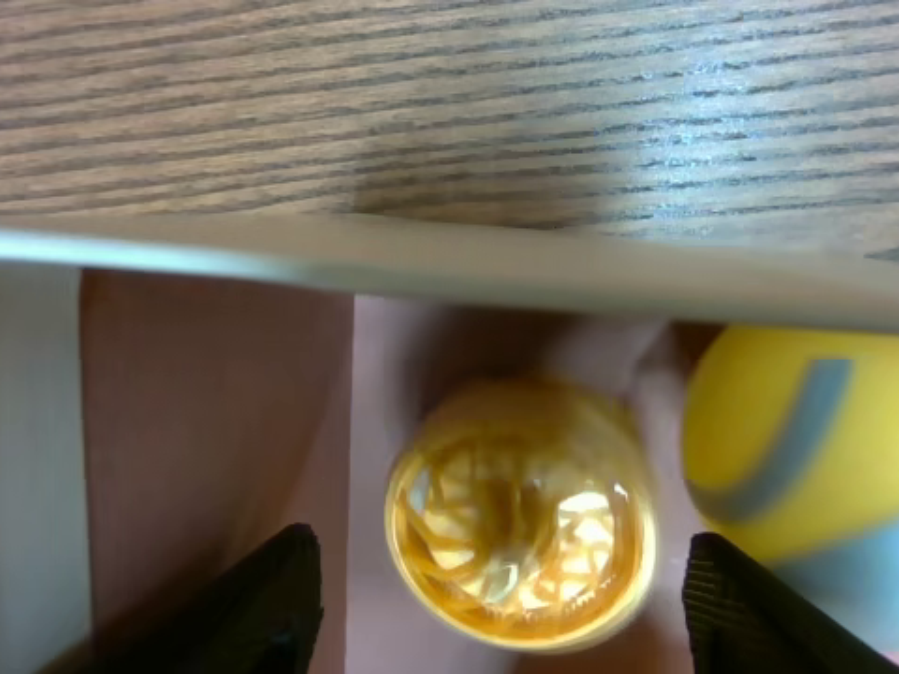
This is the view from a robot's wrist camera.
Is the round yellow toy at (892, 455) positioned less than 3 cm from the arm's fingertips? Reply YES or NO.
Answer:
NO
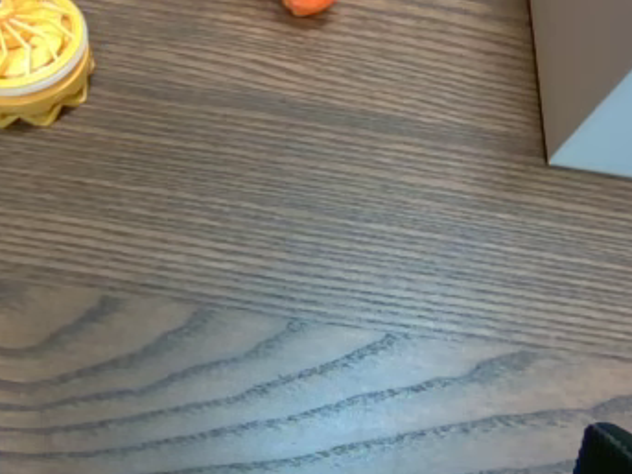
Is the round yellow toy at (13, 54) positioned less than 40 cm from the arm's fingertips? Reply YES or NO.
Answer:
YES
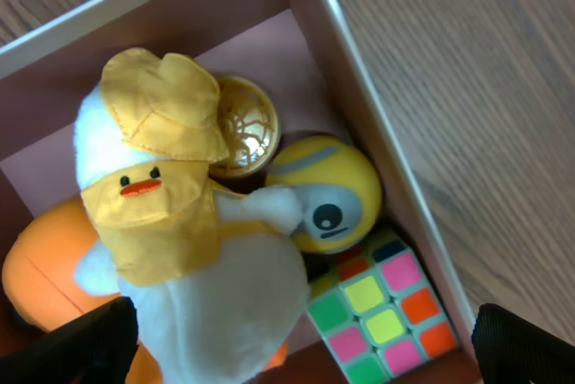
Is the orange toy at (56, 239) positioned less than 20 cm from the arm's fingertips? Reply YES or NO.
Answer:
YES
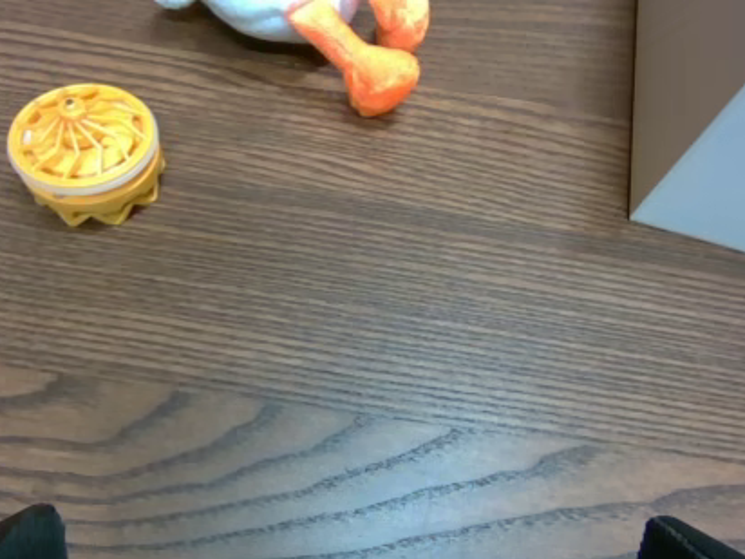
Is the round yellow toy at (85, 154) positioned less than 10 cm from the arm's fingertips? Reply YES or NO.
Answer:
NO
